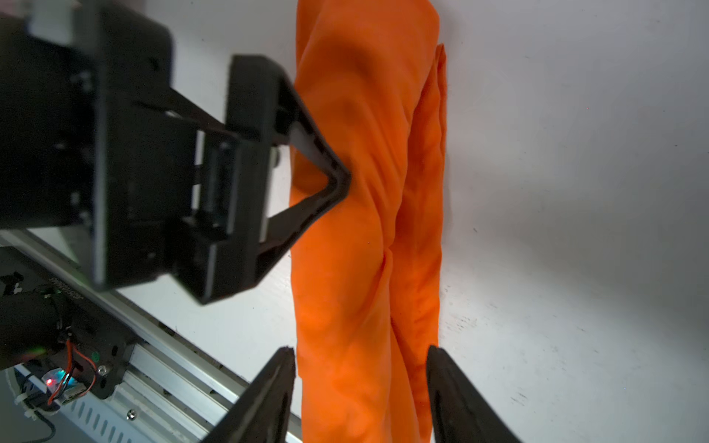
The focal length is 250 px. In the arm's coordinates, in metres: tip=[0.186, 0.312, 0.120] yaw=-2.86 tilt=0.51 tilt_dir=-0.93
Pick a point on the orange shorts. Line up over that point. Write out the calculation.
Orange shorts: at (357, 268)
Going straight down, the gripper lands at: (369, 323)
Offset right in the picture ≈ -0.007 m
Offset up in the picture ≈ 0.028 m
Picture right, in the arm's axes = (cos(yaw), sin(yaw)) = (cos(-2.86), sin(-2.86)) = (-0.961, -0.278)
Picture up, in the arm's axes = (-sin(yaw), cos(yaw)) = (0.278, -0.961)
Move = offset right · picture right + offset up · picture up = -0.007 · (-0.961, -0.278) + 0.028 · (0.278, -0.961) = (0.015, -0.025) m
Goal = tip + move = (0.186, 0.312) + (0.015, -0.025) = (0.201, 0.287) m
Length of the move = √(0.015² + (-0.025)²) = 0.029 m
Lined up before moving (within 0.02 m)? 0.029 ≥ 0.02, so no
